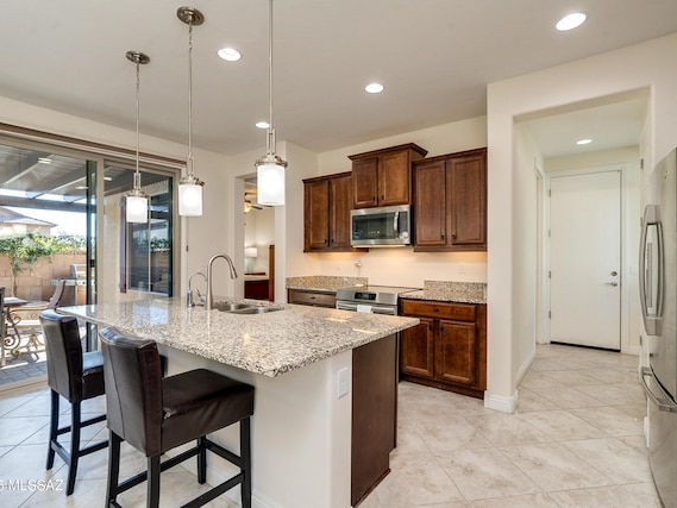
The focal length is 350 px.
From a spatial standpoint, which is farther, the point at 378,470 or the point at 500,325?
the point at 500,325

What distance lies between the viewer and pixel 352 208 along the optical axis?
4.27 m

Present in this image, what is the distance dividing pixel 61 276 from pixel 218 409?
3.27 metres

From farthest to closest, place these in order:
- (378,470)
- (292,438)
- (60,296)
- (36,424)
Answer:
(60,296) > (36,424) > (378,470) > (292,438)

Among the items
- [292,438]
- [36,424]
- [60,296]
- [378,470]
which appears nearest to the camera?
[292,438]

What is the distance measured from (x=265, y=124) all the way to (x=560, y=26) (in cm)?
276

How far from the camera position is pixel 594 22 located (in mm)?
2158

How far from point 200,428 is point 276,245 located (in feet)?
10.4

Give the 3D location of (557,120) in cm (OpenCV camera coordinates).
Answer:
(224, -136, 361)

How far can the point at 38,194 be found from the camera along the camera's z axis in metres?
3.59

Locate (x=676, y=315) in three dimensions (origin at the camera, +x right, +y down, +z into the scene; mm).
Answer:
(1521, 279, 1580)

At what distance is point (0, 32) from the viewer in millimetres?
2311

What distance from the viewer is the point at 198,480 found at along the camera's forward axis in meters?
2.01

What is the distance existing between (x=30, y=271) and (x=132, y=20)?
2.76 metres

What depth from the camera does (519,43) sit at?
7.84 feet

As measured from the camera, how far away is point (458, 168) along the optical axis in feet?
11.4

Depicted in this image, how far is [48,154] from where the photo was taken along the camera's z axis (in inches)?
143

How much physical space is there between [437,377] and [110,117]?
4216 mm

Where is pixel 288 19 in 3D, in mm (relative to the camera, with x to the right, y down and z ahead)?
(-305, -1436, 2175)

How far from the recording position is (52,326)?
1922 millimetres

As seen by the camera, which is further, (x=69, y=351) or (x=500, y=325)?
(x=500, y=325)

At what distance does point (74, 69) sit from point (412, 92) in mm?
2723
